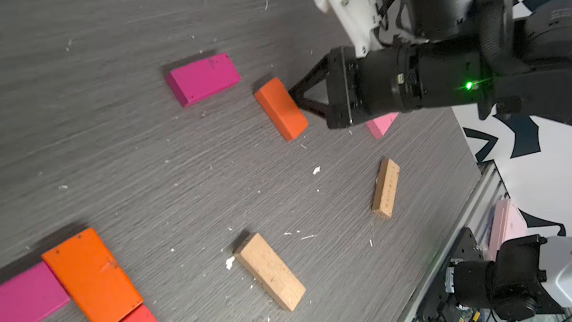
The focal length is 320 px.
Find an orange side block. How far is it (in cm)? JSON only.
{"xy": [81, 261], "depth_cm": 20.6}
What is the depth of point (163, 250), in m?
0.253
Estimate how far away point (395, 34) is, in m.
0.288
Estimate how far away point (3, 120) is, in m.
0.207
